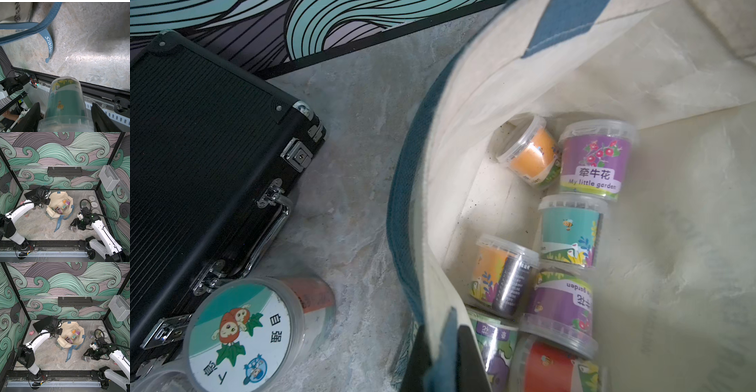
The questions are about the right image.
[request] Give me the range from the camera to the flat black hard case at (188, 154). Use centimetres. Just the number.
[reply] 23.8
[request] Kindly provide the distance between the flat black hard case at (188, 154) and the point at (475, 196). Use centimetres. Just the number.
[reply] 31.5
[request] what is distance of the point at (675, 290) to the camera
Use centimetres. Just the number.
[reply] 21.0
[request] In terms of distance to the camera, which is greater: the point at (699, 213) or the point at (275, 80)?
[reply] point at (275, 80)
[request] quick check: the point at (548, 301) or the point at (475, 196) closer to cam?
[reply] point at (548, 301)
